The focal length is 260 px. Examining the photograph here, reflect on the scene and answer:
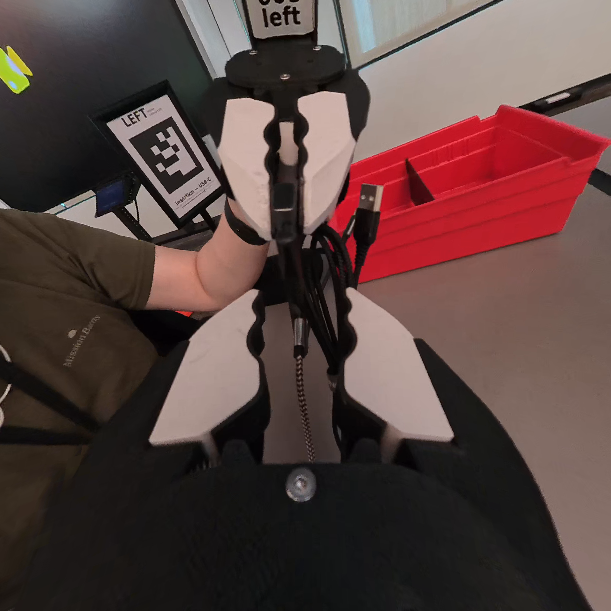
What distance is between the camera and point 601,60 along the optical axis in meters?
1.942

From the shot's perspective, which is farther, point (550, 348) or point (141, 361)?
point (141, 361)

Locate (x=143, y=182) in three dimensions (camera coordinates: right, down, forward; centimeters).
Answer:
(-44.3, -33.8, 70.2)

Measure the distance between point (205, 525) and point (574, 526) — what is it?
0.247m

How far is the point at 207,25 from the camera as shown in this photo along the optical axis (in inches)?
75.35

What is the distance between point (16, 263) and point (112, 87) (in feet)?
4.399

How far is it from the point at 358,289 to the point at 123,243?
14.06 inches

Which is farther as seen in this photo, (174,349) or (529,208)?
(529,208)

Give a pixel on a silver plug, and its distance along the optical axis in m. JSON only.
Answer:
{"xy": [299, 332], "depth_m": 0.130}

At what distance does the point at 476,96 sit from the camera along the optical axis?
216.0cm

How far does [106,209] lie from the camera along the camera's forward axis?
143.8 centimetres

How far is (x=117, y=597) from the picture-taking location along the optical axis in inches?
1.49

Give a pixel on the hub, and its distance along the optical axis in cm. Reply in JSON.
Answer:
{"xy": [284, 198], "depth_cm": 10.0}

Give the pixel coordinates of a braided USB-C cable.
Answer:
[303,404]

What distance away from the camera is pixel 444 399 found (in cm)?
7.1

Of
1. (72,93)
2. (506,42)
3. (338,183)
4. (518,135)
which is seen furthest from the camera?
(506,42)

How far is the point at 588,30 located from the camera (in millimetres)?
1846

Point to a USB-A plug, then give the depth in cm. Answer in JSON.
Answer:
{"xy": [368, 201], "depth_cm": 13.0}

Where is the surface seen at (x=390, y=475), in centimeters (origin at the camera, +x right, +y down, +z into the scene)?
(1.7, 3.4, 5.1)

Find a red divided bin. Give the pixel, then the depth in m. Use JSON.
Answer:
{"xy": [479, 198], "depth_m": 0.279}

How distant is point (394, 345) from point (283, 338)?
0.960 ft

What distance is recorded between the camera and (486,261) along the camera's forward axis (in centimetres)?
33.2
